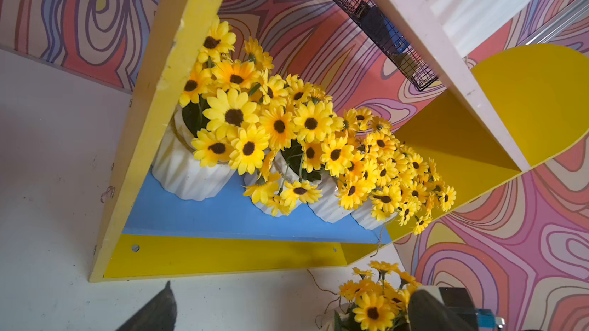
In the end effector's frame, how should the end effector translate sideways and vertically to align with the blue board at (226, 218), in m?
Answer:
Left by 0.079 meters and down by 0.097 meters
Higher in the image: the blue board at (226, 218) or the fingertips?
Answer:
The blue board at (226, 218)
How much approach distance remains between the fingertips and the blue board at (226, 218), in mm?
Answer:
Approximately 174 millimeters
